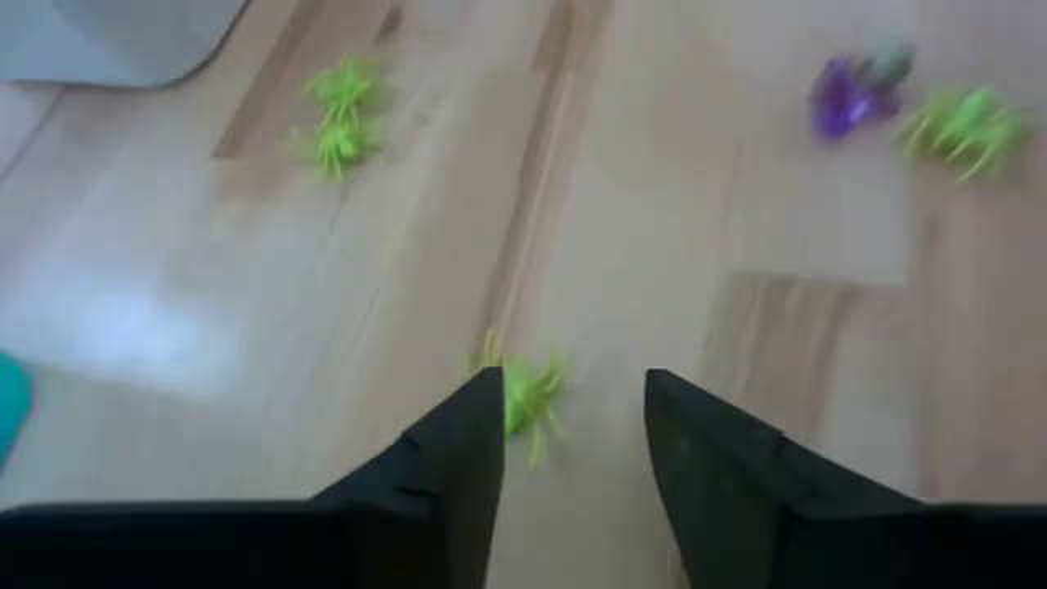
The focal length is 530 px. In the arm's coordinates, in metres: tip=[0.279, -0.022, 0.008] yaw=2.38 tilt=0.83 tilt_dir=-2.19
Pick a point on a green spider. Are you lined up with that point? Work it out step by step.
Green spider: at (961, 128)
Where the gripper would land if lowered vertically: (583, 414)
Gap right in the picture: about 0.103 m
Gap up in the picture: about 0.069 m
Picture right, in the arm's axes = (cos(yaw), sin(yaw)) = (cos(2.38), sin(2.38)) = (-0.724, 0.690)
Picture up, in the arm's axes = (-sin(yaw), cos(yaw)) = (-0.690, -0.724)
Move = gap right * picture right + gap up * picture up = 0.103 * (-0.724, 0.690) + 0.069 * (-0.690, -0.724) = (-0.122, 0.021) m
New position = tip + move = (0.279, -0.022) + (-0.122, 0.021) = (0.157, -0.001) m
Distance to move = sqrt((-0.122)^2 + 0.021^2) = 0.124 m
Lined up (within 0.02 m)? 0.124 >= 0.02, so no
